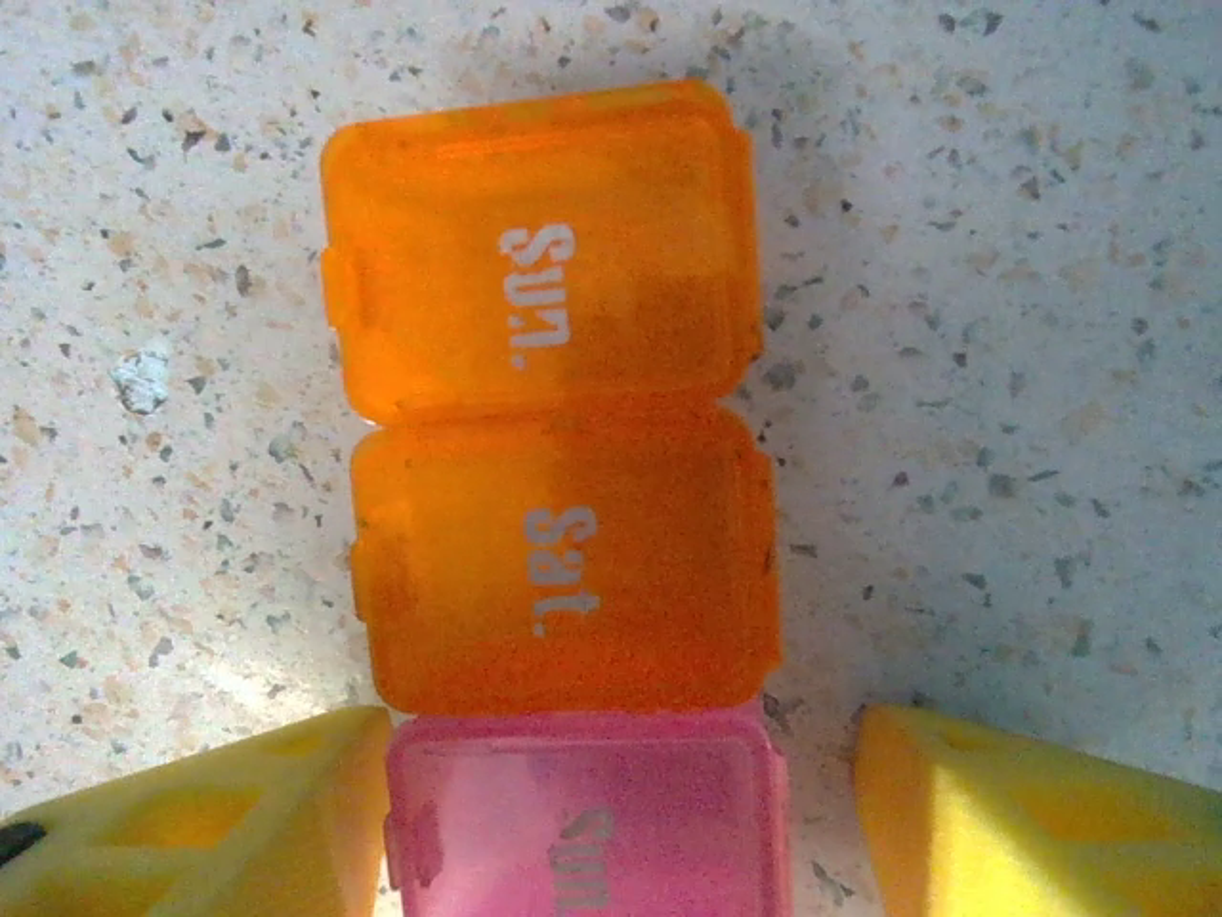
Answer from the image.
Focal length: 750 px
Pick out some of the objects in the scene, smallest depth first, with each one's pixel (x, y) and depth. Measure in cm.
1. orange pill box: [600, 247], 6.8 cm
2. orange pill box: [506, 566], 7.1 cm
3. pink pill box: [604, 814], 7.2 cm

